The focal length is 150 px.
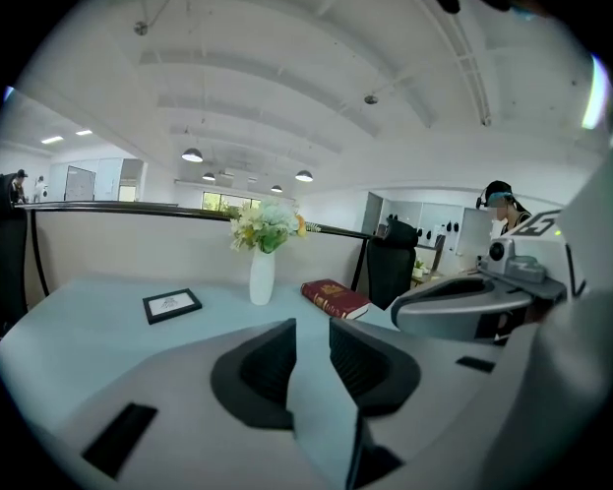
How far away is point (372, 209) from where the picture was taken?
14.760ft

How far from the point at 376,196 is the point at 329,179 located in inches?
66.29

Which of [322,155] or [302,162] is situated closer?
[322,155]

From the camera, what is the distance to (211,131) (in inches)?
127.73

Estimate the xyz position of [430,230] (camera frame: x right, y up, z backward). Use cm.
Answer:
(378.2, 45.0, -372.3)

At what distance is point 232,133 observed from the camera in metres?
3.46

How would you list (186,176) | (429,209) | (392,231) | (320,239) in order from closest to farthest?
(320,239)
(392,231)
(429,209)
(186,176)

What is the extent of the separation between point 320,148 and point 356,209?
218.4 centimetres

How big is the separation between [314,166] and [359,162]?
6.245ft

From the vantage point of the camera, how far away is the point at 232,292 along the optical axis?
47.8 centimetres

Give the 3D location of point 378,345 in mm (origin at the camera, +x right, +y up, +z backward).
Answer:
(34, -49, -59)

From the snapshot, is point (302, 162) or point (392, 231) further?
point (302, 162)

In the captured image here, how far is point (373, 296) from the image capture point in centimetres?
77.8

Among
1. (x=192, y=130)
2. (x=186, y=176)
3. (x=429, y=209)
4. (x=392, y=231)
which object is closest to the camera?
(x=392, y=231)

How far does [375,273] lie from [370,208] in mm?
4237

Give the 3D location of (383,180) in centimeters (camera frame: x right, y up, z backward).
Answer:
(187.5, 159.6, -323.3)

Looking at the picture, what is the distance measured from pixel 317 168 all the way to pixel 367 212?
8.187ft

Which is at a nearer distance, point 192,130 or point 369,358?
point 369,358

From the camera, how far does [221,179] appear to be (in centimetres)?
510.3

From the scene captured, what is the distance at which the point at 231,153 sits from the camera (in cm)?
442.9

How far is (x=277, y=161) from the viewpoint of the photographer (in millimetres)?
4907

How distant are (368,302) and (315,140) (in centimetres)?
457.1

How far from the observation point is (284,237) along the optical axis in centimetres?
42.4
